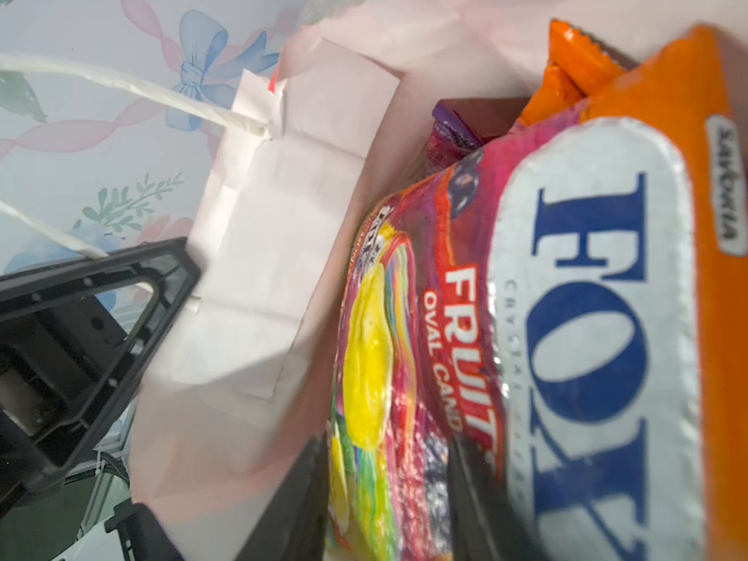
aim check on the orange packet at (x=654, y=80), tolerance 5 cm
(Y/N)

N.

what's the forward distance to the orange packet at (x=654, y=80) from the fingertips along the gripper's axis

Approximately 11 mm.

